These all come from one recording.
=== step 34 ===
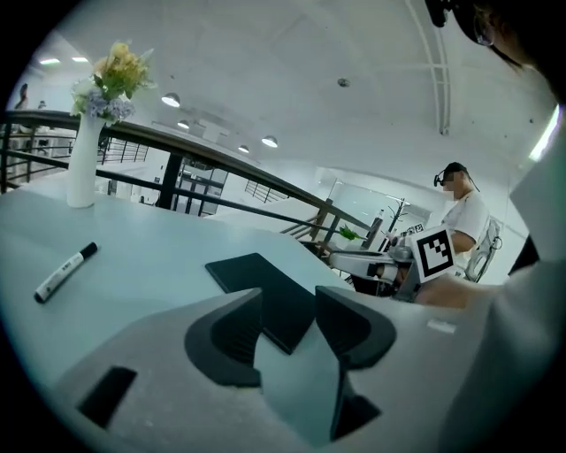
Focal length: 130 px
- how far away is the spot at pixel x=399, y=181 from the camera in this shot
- 2269 mm.
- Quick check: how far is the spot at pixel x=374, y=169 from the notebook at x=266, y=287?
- 3347 mm.
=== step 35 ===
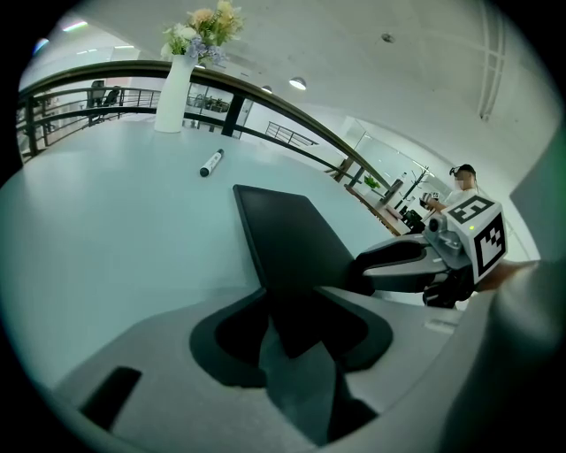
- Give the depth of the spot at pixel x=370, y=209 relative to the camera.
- 923 mm.
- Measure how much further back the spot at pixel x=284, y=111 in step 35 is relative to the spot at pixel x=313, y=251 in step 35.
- 502 mm.
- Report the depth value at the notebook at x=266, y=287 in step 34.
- 271 mm.
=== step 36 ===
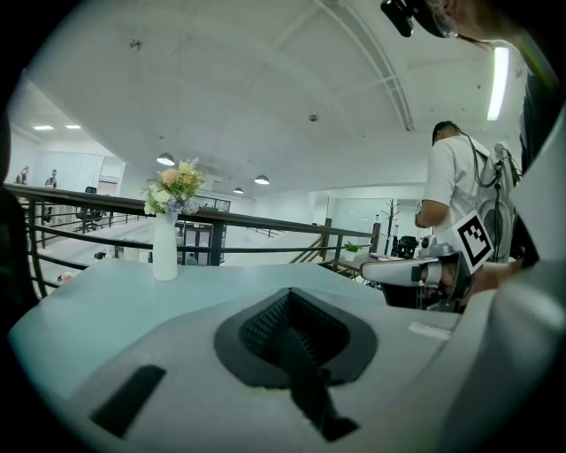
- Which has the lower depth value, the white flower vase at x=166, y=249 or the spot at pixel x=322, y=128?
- The white flower vase at x=166, y=249.
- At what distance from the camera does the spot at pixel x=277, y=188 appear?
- 5256 mm.
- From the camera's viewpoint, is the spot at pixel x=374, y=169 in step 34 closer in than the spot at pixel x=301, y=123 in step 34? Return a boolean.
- True
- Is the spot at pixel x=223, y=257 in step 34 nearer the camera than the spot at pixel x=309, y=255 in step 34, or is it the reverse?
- The spot at pixel x=223, y=257 in step 34.
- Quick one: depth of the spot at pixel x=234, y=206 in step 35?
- 166 mm.
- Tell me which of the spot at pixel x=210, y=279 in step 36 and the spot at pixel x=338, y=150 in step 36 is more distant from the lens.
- The spot at pixel x=338, y=150 in step 36.
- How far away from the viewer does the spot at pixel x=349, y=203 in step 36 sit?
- 4587 mm.
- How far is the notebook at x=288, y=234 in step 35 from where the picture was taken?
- 146 mm.
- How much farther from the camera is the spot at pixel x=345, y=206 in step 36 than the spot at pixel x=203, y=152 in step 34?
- 4177 mm.
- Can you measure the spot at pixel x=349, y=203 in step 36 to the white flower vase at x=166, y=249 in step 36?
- 5070 mm.
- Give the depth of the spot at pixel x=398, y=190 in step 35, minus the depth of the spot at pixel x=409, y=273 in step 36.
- 2183 mm.
